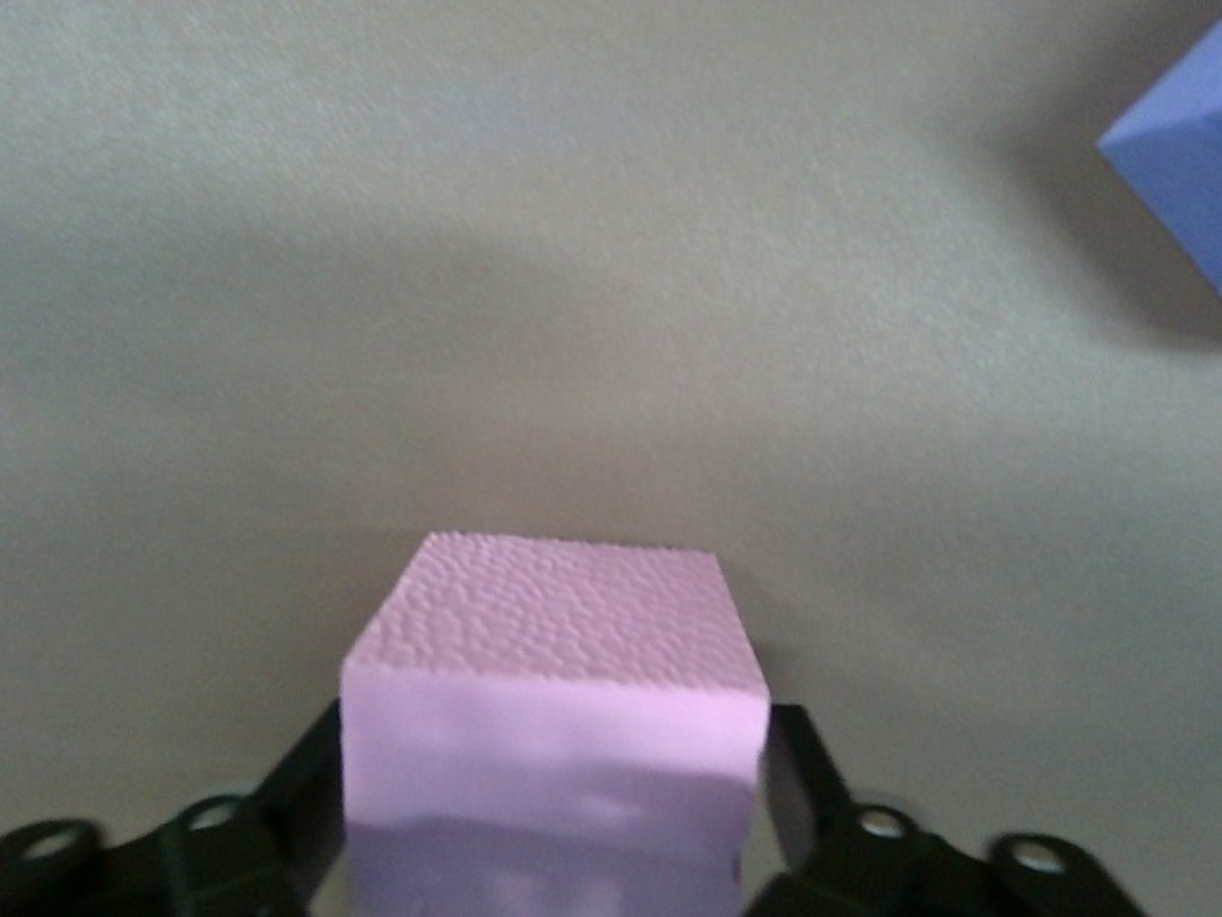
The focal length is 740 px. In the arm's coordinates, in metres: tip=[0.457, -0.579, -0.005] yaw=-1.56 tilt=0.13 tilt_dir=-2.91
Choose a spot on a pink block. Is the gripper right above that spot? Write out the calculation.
Pink block: pixel (554, 698)
Where the gripper would land: (570, 742)
Offset right in the image ~ 0.001 m
Offset up in the image ~ 0.043 m
Image right, in the arm's axes = (cos(yaw), sin(yaw)) = (cos(-1.56), sin(-1.56)) = (0.011, -1.000)
Image up, in the arm's axes = (-sin(yaw), cos(yaw)) = (1.000, 0.011)
Move = offset right * image right + offset up * image up = 0.001 * (0.011, -1.000) + 0.043 * (1.000, 0.011) = (0.043, -0.001) m
Goal = tip + move = (0.457, -0.579) + (0.043, -0.001) = (0.500, -0.580) m
Length of the move = sqrt(0.043**2 + (-0.001)**2) = 0.043 m
Lined up (within 0.02 m)? 0.043 >= 0.02, so no
